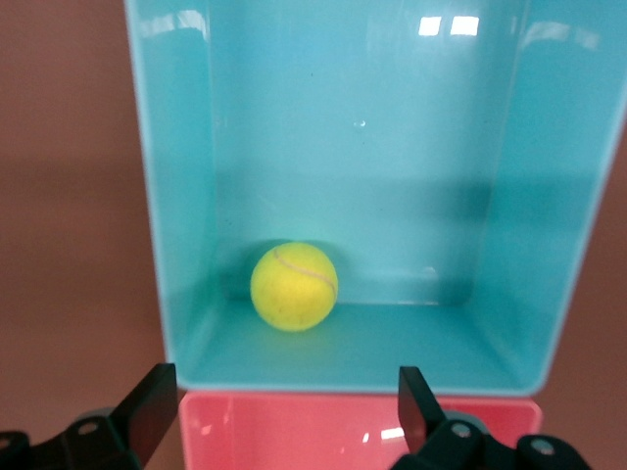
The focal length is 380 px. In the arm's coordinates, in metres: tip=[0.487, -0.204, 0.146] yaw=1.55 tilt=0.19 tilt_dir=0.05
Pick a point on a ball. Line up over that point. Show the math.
Ball: pixel (294, 286)
Where the gripper would land: (296, 275)
Error right in the image ≈ -0.002 m
Error up in the image ≈ -0.008 m
Image right, in the arm's axes = (cos(yaw), sin(yaw)) = (cos(1.55), sin(1.55)) = (0.021, 1.000)
Image up, in the arm's axes = (-sin(yaw), cos(yaw)) = (-1.000, 0.021)
Move = error right · image right + error up · image up = -0.002 · (0.021, 1.000) + (-0.008) · (-1.000, 0.021) = (0.008, -0.002) m
Goal = tip + move = (0.487, -0.204) + (0.008, -0.002) = (0.495, -0.206) m
Length of the move = √(0.008² + (-0.002)²) = 0.008 m
Lined up to begin with (within 0.02 m)? 0.008 < 0.02, so yes
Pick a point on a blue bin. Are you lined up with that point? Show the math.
Blue bin: pixel (175, 196)
Where the gripper would land: (296, 275)
Error right in the image ≈ -0.069 m
Error up in the image ≈ 0.062 m
Image right, in the arm's axes = (cos(yaw), sin(yaw)) = (cos(1.55), sin(1.55)) = (0.021, 1.000)
Image up, in the arm's axes = (-sin(yaw), cos(yaw)) = (-1.000, 0.021)
Move = error right · image right + error up · image up = -0.069 · (0.021, 1.000) + 0.062 · (-1.000, 0.021) = (-0.063, -0.068) m
Goal = tip + move = (0.487, -0.204) + (-0.063, -0.068) = (0.424, -0.272) m
Length of the move = √((-0.063)² + (-0.068)²) = 0.093 m
Lined up (within 0.02 m)? 0.093 ≥ 0.02, so no
